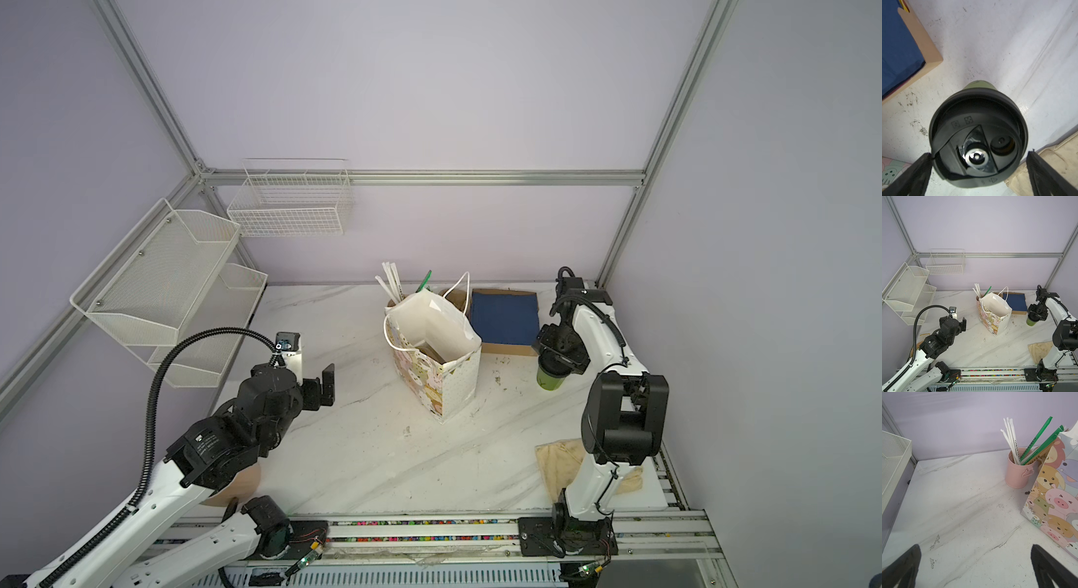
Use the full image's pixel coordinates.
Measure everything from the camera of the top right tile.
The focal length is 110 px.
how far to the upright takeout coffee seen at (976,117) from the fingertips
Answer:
Approximately 4.0 cm.
